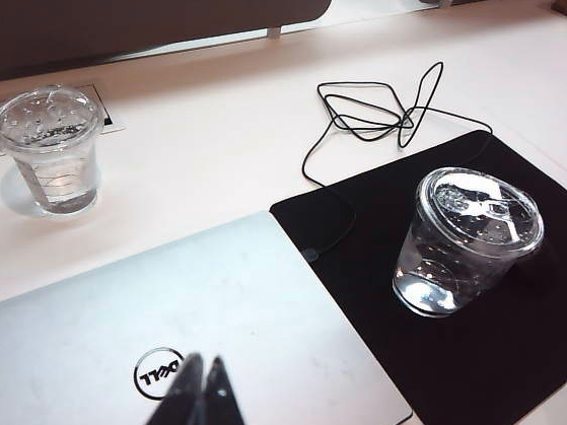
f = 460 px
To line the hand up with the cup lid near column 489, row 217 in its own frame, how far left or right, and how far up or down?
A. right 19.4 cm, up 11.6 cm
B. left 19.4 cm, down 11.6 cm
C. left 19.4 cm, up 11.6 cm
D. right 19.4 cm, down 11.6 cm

D

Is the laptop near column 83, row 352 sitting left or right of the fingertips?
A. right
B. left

B

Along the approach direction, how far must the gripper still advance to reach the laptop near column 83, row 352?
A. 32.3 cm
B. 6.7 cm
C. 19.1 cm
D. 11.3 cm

C

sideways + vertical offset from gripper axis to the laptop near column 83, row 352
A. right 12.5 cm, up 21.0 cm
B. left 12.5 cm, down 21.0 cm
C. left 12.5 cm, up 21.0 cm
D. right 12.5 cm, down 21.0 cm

B

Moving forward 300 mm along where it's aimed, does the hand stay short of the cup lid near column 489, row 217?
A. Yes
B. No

B

